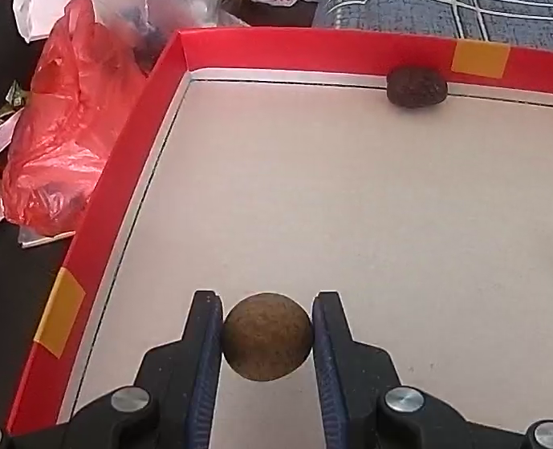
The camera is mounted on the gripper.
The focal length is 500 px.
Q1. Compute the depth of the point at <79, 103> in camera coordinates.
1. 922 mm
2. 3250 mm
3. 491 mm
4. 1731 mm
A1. 3

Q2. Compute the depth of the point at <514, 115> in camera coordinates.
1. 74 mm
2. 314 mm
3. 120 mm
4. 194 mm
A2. 4

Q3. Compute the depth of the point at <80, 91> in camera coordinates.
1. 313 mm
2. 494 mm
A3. 2

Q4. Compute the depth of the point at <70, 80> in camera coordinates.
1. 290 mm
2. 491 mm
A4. 2

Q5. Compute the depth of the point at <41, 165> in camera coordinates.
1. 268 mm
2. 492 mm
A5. 2

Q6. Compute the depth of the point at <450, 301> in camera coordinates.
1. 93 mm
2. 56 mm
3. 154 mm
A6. 3

